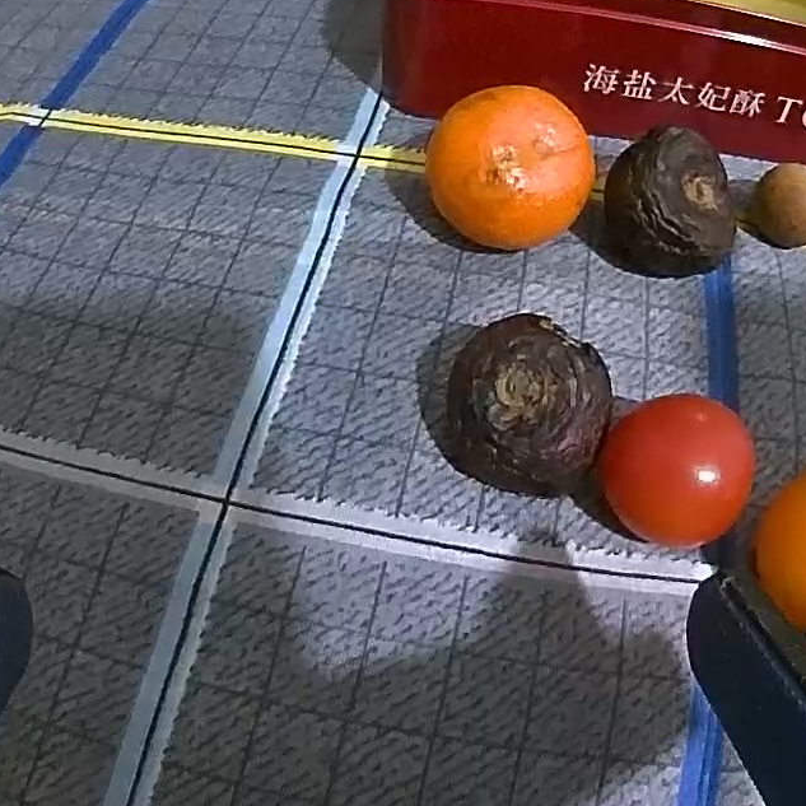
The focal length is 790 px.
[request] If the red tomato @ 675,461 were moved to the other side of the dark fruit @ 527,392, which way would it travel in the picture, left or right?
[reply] left
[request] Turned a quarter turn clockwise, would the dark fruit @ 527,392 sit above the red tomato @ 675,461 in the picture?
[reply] yes
